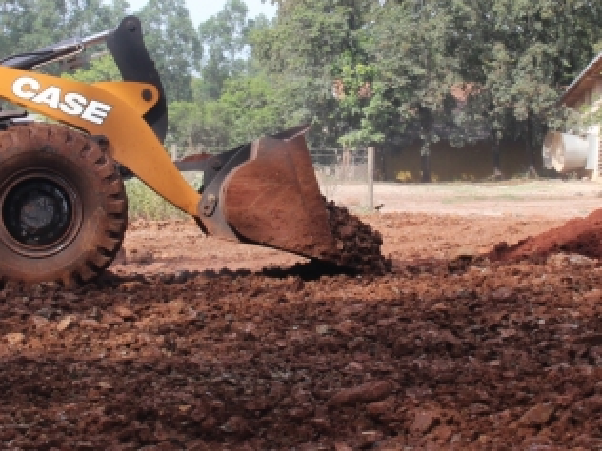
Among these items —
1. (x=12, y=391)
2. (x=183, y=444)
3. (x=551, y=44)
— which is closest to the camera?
(x=183, y=444)

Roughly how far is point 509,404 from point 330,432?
830 millimetres

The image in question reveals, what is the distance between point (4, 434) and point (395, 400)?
1.68 meters

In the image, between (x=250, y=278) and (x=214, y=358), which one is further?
(x=250, y=278)

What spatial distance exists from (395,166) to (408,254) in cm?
3603

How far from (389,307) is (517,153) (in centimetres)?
4294

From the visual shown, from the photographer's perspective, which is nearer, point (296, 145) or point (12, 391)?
point (12, 391)

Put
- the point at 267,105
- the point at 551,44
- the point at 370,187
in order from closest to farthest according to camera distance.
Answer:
1. the point at 370,187
2. the point at 551,44
3. the point at 267,105

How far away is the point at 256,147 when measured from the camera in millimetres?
9430

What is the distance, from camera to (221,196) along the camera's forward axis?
9393 millimetres

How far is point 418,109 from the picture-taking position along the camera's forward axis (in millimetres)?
48492

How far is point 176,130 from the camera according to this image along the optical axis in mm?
69255

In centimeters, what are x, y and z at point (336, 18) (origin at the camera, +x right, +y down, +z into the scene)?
(142, -838, 4931)

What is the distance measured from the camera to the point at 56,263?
30.4 feet

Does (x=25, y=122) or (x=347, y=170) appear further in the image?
(x=347, y=170)

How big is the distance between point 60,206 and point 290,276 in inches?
76.3

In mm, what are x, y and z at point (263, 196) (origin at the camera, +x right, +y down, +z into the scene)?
(-283, -219, 9375)

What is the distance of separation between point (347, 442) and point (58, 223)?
191 inches

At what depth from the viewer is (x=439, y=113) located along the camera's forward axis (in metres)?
48.4

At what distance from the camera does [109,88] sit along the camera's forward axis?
969cm

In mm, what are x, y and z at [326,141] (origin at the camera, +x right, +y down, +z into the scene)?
(1068, -3485, 51034)

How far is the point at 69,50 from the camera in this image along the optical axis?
33.6 feet

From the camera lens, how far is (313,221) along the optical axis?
9.58 metres
